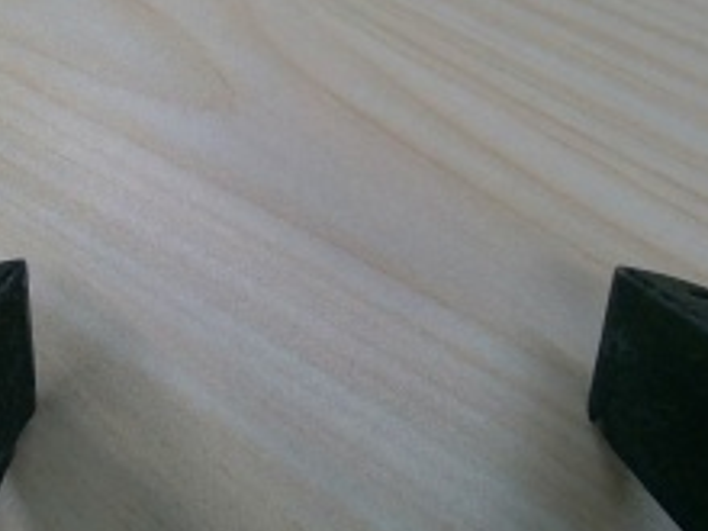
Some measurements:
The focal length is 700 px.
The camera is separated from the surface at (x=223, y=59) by 131 mm.
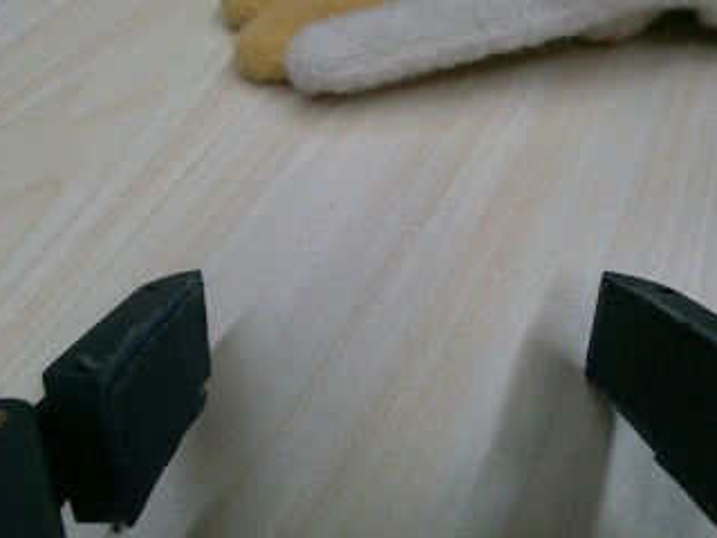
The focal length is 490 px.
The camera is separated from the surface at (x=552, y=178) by 128 mm.
